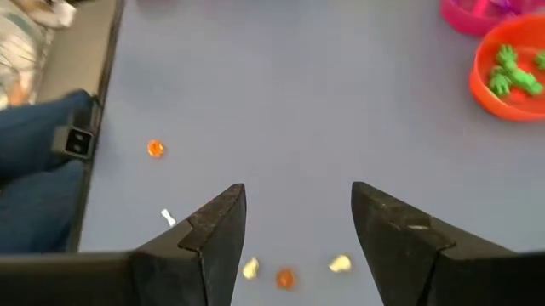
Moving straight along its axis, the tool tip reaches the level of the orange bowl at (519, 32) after 24.6cm.
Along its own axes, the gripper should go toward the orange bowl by 27.4cm to the right and 7.1cm up.
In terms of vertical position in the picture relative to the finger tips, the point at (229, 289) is further down.
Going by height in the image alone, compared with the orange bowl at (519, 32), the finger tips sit lower.
